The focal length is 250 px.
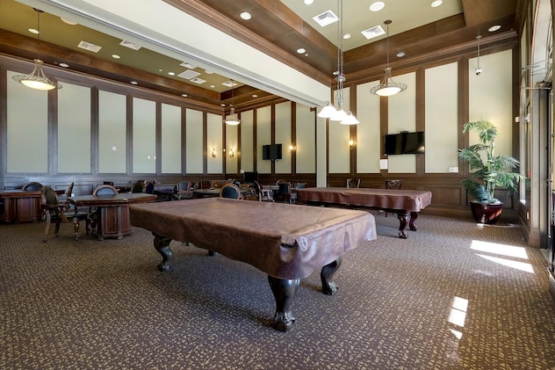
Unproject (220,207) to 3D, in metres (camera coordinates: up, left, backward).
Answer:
(-0.25, 0.63, -2.77)

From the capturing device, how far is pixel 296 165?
954 cm

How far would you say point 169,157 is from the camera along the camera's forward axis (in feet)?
32.1

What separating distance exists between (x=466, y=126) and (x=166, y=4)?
641cm

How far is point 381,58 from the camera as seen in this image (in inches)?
268

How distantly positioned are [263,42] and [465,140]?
17.8 ft

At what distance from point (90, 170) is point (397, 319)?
357 inches

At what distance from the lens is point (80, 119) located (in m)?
7.57

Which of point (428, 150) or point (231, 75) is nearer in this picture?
point (231, 75)

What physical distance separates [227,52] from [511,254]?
579 cm

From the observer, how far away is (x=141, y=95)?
8954 millimetres

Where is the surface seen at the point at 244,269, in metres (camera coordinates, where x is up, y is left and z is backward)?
(-0.99, 0.39, -2.94)

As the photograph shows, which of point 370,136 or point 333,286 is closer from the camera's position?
point 333,286

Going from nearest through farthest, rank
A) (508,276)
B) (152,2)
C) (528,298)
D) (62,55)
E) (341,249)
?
(341,249) < (528,298) < (508,276) < (152,2) < (62,55)

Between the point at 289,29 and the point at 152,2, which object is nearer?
the point at 152,2

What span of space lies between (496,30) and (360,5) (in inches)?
125

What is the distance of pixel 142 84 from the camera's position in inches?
340

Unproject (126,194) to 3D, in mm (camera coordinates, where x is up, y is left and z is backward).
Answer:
(-190, 2950, -4888)

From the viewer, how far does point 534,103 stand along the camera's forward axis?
3.82 metres

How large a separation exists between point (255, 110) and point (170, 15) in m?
6.62

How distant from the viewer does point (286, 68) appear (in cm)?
658

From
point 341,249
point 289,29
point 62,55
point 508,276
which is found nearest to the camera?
point 341,249

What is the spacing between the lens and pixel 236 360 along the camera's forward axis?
1497 mm
